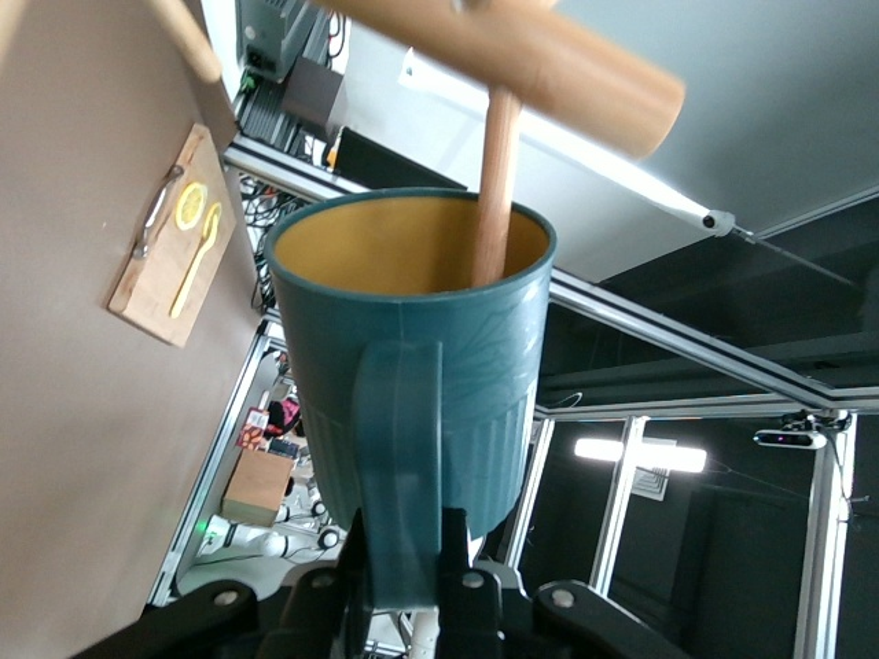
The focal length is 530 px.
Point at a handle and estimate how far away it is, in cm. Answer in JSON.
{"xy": [398, 374], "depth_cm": 10.3}
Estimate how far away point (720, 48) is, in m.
2.22
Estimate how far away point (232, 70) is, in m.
0.68
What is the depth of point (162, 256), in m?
0.62
